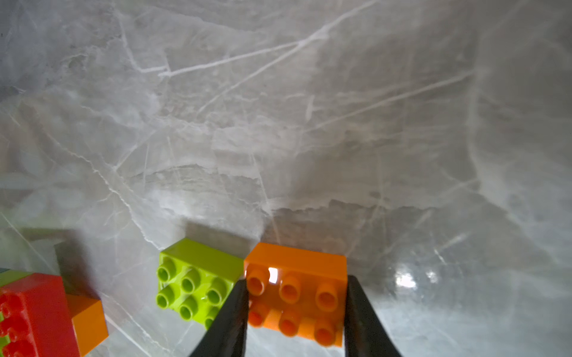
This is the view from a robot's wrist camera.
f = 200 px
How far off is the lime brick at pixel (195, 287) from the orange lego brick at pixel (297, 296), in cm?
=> Approximately 5.5 centimetres.
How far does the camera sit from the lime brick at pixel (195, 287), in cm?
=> It's about 10.5 centimetres away.
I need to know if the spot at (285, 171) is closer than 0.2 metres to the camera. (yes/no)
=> Yes
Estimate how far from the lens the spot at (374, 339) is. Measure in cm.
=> 6.2 centimetres, roughly.
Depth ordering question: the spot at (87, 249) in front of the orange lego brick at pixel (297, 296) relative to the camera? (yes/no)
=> No
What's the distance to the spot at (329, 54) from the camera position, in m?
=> About 0.092 metres.
